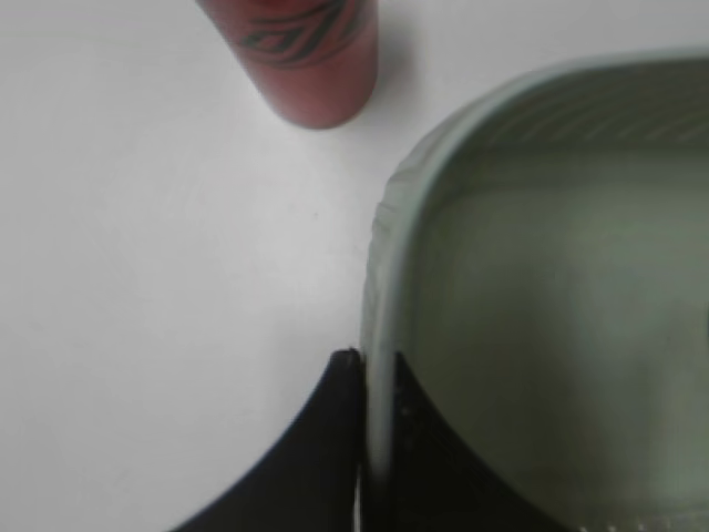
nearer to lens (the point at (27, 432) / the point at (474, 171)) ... The point at (474, 171)
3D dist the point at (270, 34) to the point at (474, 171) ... 3.2 inches
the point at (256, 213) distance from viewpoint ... 9.9 inches
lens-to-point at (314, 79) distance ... 7.7 inches
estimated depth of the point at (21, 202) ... 10.1 inches
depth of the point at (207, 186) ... 9.9 inches
